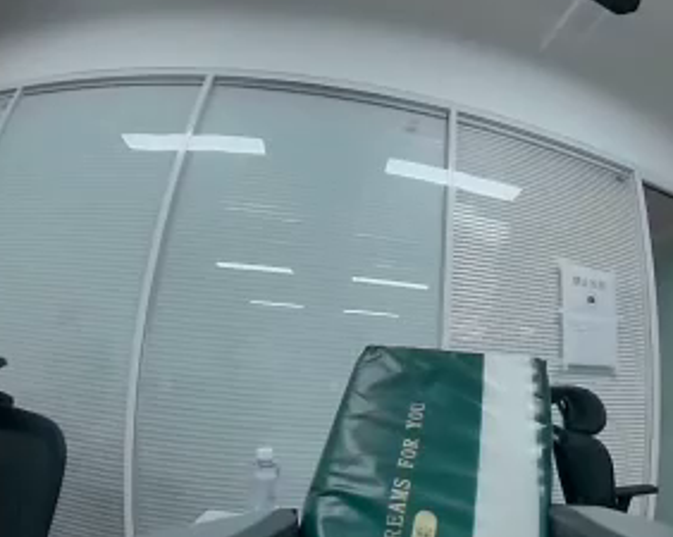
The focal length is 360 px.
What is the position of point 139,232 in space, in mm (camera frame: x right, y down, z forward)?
(-748, -152, 1371)

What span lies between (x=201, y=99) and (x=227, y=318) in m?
0.98

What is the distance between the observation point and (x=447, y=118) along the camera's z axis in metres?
1.59

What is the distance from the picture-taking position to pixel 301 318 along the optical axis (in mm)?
1271

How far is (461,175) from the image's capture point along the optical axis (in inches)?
58.45

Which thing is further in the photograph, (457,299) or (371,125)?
(371,125)

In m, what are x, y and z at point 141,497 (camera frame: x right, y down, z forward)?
(-0.713, 0.743, 1.063)

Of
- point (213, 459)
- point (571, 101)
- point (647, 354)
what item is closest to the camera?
point (213, 459)

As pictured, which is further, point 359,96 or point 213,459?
point 359,96

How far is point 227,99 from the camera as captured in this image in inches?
62.40

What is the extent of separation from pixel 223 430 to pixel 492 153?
5.154 feet

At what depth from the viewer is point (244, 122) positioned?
5.056 feet

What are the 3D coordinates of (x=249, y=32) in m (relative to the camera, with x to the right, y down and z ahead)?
(-0.468, -1.181, 1.744)

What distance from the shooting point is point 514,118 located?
1624 millimetres

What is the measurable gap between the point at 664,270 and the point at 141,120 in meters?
2.98

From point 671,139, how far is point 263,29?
246.1cm

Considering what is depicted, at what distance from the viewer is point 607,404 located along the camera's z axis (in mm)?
1161

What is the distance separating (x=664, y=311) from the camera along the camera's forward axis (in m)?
1.66

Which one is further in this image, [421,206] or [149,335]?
[421,206]

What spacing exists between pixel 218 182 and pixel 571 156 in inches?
63.92

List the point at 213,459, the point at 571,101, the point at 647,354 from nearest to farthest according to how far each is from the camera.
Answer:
1. the point at 213,459
2. the point at 647,354
3. the point at 571,101

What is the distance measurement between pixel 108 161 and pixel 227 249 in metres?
0.70

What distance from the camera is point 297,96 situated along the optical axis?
5.231ft
